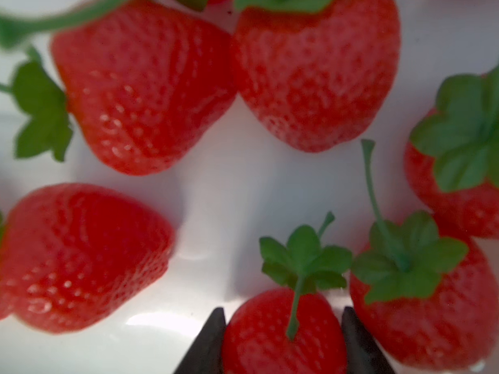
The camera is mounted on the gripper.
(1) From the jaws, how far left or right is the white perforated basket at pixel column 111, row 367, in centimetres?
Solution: left: 6.8
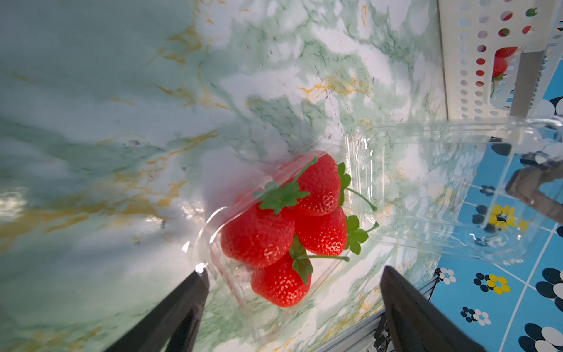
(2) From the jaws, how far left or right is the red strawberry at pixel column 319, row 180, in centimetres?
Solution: right: 1.7
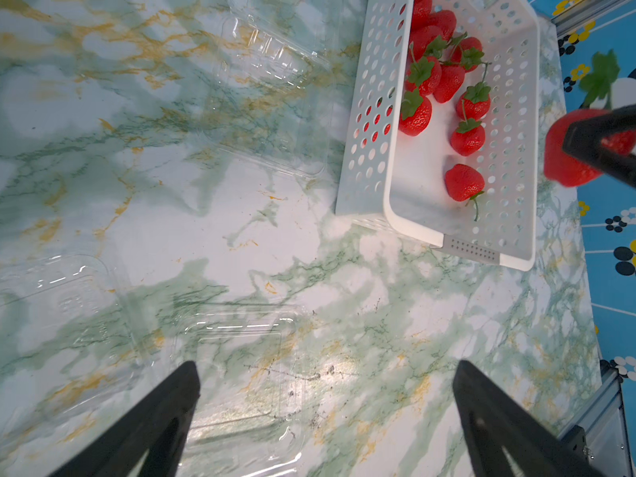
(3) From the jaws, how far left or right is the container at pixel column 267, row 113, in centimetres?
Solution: left: 4.7
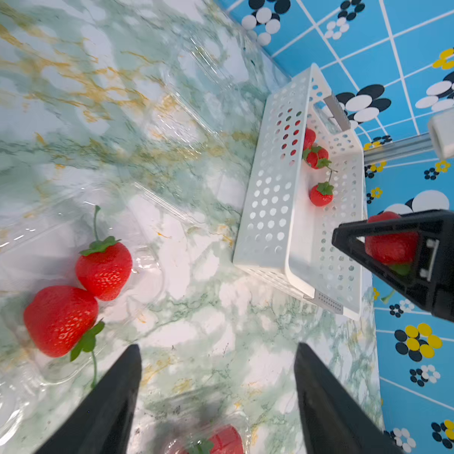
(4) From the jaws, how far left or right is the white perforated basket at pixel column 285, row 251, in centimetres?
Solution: right: 7.3
